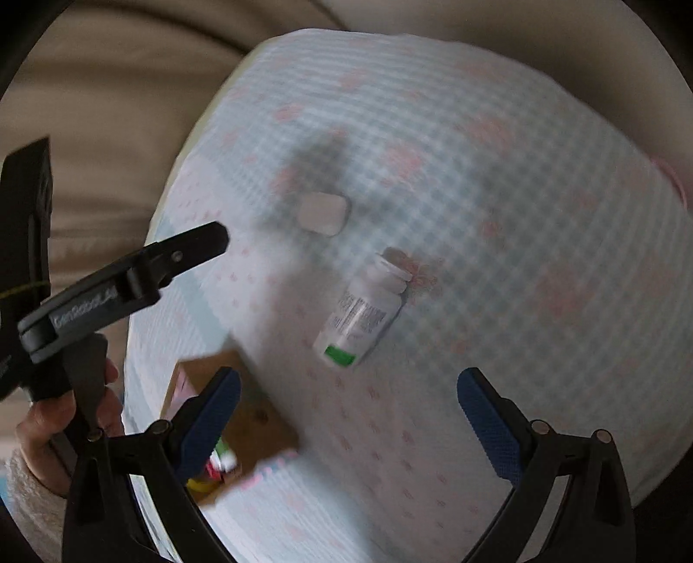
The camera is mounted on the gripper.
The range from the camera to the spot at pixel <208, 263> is 40 centimeters.
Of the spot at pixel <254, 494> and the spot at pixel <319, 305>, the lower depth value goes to the spot at pixel <319, 305>.
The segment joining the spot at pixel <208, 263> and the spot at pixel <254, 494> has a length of 43 centimeters.
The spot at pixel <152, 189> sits 53 centimeters from the camera.
